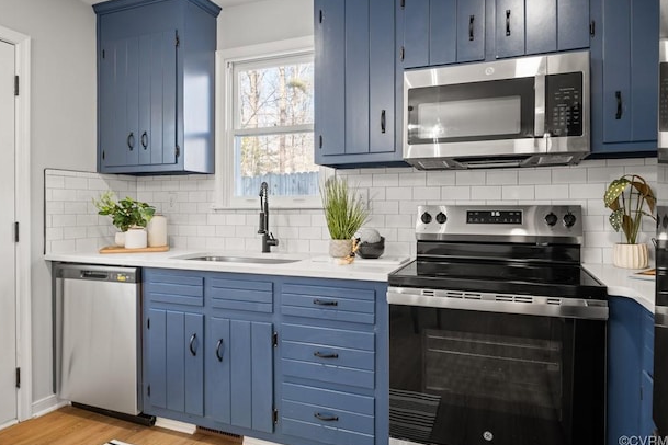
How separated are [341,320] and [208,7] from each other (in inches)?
89.7

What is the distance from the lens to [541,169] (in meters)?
2.41

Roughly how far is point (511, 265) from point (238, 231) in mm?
1756

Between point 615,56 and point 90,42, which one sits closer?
point 615,56

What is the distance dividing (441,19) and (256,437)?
90.0 inches

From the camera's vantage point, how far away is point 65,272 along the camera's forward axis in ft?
9.29

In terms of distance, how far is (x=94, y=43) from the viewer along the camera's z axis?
323 centimetres

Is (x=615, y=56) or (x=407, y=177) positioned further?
(x=407, y=177)

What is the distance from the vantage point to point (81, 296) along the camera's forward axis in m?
2.76

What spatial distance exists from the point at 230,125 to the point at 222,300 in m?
1.34

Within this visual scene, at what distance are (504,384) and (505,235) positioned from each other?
2.72 ft

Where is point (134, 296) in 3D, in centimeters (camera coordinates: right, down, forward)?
(-110, 41, 259)

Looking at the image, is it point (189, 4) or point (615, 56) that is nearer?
point (615, 56)

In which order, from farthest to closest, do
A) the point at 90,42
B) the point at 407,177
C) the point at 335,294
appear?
the point at 90,42, the point at 407,177, the point at 335,294

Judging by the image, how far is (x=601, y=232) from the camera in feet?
7.65

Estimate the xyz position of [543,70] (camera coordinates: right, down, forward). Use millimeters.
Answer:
(927, -673, 2063)

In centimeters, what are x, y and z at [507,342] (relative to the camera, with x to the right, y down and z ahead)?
(67, 47, 182)

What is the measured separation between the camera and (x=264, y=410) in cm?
231

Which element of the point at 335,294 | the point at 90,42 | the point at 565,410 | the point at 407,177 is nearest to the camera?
the point at 565,410

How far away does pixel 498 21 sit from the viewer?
218 cm

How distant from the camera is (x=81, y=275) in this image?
109 inches

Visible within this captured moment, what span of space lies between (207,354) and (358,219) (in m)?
1.07

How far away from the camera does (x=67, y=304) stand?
282 cm
